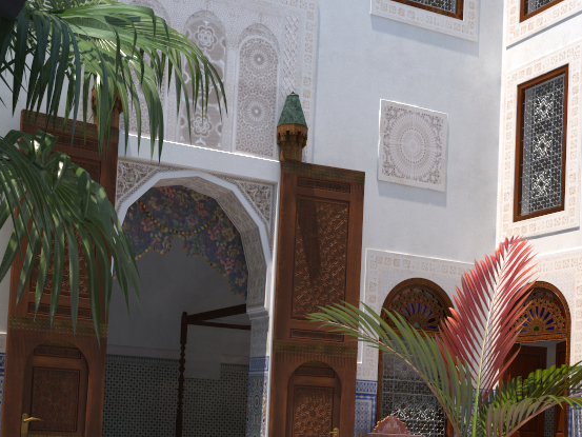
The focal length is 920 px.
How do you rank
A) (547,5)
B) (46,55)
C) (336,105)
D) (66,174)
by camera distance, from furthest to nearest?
(547,5) > (336,105) > (46,55) > (66,174)

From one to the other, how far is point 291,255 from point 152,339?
9.45 ft

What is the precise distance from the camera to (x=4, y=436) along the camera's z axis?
15.5 ft

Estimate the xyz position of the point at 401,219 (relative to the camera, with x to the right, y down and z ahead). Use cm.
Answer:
(74, 2, 638)

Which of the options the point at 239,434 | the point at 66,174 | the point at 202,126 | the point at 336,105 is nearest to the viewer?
the point at 66,174

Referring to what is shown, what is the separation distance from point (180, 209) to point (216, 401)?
3111 millimetres

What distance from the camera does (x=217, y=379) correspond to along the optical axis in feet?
27.2

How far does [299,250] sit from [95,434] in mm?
1738

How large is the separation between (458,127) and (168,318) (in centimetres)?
318

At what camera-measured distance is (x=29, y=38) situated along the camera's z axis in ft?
12.2

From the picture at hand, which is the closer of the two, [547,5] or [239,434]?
[547,5]

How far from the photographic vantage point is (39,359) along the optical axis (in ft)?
16.1

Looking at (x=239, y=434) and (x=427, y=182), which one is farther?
(x=239, y=434)

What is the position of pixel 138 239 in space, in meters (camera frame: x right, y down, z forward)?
(-0.95, 0.13, 5.73)

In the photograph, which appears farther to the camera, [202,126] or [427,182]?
[427,182]

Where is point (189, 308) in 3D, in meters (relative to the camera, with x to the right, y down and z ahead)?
(-0.93, 0.82, 8.49)

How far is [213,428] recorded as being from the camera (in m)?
8.39

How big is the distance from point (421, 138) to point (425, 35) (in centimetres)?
72

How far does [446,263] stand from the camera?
6.50 meters

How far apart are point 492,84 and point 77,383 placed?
3.74 metres

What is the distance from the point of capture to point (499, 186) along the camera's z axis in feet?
22.4

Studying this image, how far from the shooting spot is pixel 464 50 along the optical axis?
6871mm

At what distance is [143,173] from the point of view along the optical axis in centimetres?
552
